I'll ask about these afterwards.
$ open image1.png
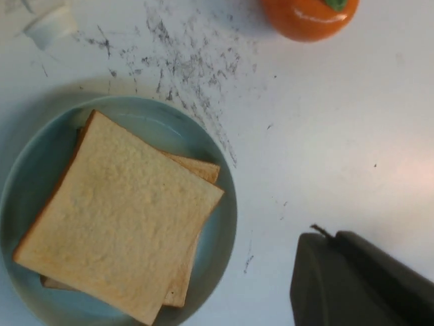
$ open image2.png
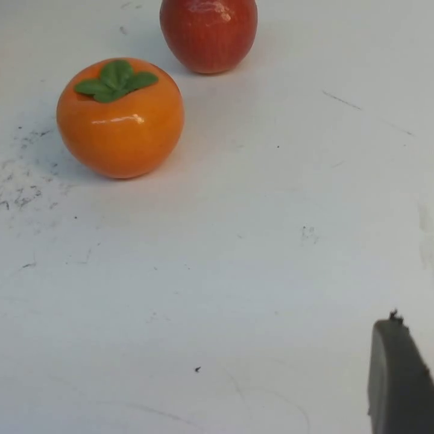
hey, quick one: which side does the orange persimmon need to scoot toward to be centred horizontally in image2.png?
right

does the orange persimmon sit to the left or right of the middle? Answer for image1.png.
right

